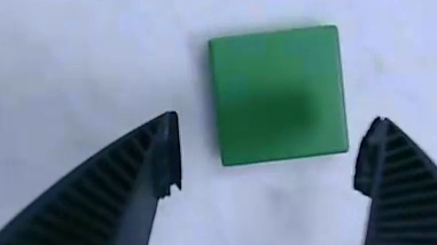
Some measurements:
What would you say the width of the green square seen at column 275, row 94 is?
That'd be about 3.5 cm.

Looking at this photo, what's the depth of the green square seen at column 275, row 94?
About 13.9 cm.

